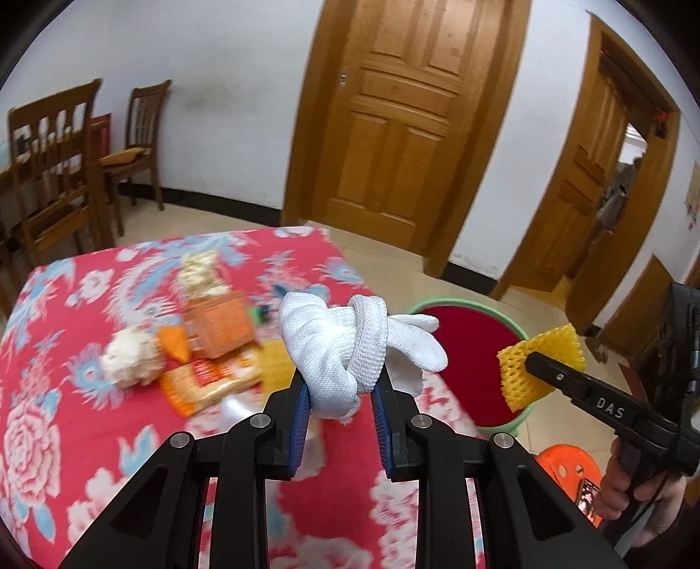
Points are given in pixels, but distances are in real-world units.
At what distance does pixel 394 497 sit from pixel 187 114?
6.302 feet

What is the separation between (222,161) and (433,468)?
1.73 metres

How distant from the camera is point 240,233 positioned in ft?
1.36

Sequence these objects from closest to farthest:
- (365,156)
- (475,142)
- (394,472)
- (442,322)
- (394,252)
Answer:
1. (394,472)
2. (442,322)
3. (475,142)
4. (365,156)
5. (394,252)

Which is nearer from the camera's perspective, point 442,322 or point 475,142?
point 442,322

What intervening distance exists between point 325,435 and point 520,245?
150.2 centimetres

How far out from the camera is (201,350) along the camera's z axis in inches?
7.84

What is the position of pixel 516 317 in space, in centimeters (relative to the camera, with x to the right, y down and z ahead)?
(105.0, 10.6, 141.0)

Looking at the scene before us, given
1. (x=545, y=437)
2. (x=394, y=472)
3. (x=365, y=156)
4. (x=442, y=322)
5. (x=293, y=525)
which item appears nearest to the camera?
(x=394, y=472)

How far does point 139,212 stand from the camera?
1432 millimetres

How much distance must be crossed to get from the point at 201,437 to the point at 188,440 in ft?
0.50

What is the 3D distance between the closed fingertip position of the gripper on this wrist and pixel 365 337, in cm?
2.9

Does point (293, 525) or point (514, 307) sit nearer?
point (293, 525)

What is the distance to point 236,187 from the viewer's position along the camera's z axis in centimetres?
145.1

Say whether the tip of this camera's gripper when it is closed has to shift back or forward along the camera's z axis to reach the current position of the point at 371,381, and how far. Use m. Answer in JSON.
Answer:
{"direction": "back", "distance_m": 0.026}

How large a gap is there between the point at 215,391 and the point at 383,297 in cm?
112.3

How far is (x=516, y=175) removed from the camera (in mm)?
1044

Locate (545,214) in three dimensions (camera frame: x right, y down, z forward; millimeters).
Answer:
(1081, -457, 1103)

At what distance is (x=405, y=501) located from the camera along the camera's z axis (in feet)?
0.56

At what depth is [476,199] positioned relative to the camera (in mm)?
1185

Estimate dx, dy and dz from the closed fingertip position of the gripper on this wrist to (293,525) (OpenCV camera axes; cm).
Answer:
(-3.6, 12.8, 1.2)

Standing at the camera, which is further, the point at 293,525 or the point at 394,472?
the point at 293,525

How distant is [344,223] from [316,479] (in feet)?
5.28

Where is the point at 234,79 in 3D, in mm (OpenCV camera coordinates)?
(-603, -1209, 1022)

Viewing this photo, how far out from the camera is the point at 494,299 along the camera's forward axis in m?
1.48

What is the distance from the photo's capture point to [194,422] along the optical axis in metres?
0.18

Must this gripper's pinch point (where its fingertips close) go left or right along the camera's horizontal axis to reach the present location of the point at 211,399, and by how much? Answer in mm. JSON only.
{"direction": "left", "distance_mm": 108}
